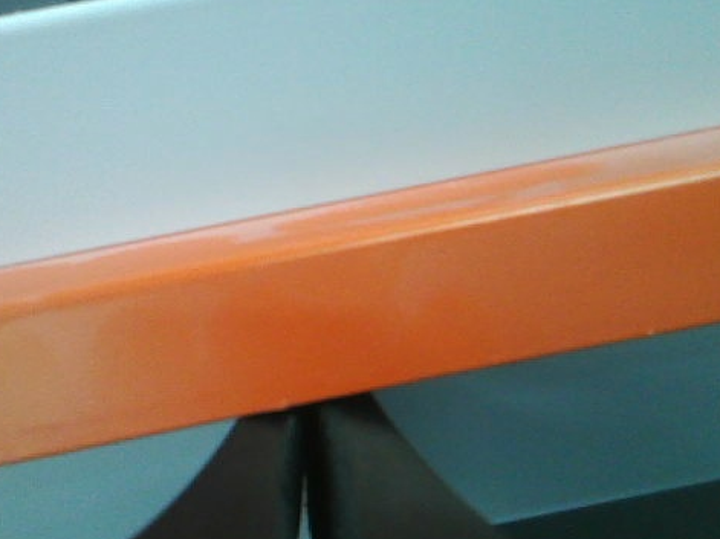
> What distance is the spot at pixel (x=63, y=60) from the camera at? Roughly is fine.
~11 cm
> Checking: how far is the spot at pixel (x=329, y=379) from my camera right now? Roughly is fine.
~10 cm
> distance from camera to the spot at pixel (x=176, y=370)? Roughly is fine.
~9 cm
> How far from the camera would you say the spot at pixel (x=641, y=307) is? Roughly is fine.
~10 cm
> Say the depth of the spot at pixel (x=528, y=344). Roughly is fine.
~10 cm
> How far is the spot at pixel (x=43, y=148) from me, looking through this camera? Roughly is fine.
~12 cm
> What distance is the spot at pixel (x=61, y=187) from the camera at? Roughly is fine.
~12 cm
